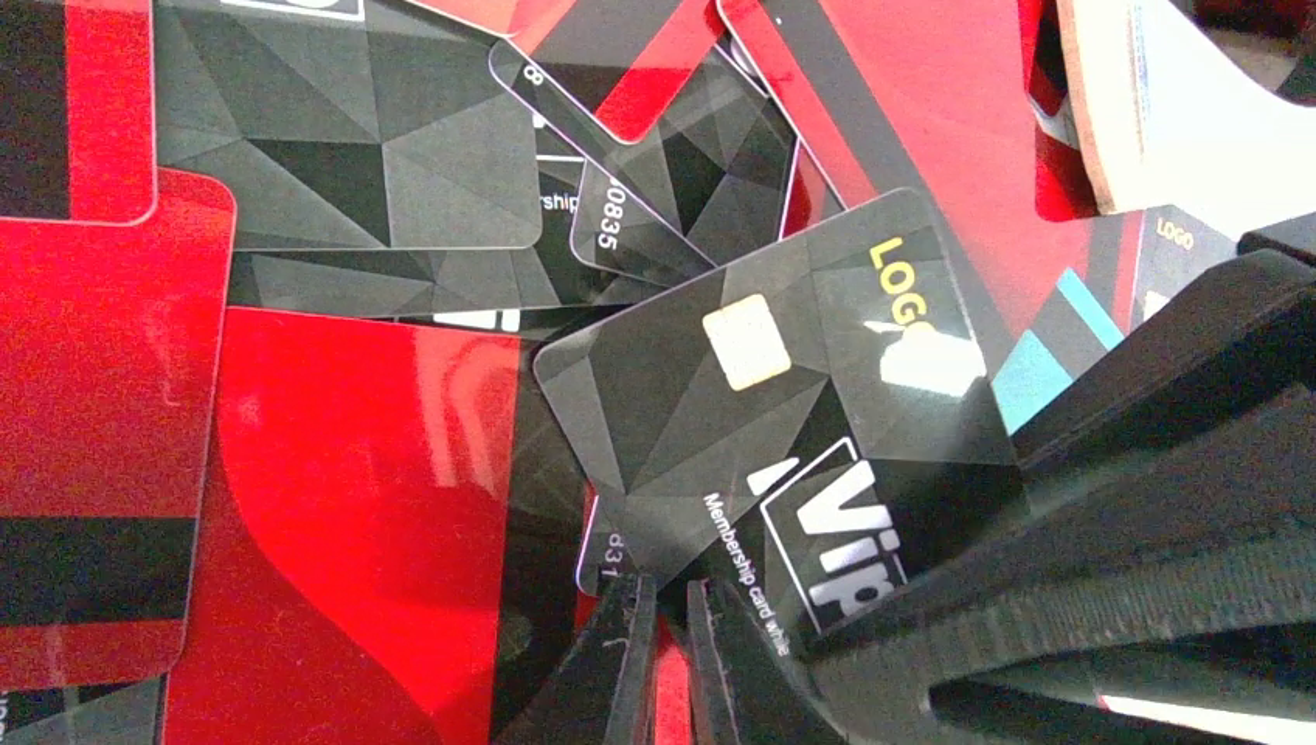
(1) If objects are stored in an array ordered by image column, with index 0 at the left, which gets index 0: the red VIP card at pixel [112, 294] or the black VIP card at pixel [779, 391]?
Solution: the red VIP card
(2) To widen the gap between the black VIP card at pixel [779, 391] and the red VIP card at pixel [112, 294] by nudging only the red VIP card at pixel [112, 294], which side of the red VIP card at pixel [112, 294] do you touch, left or right, in the camera's view?
Solution: right
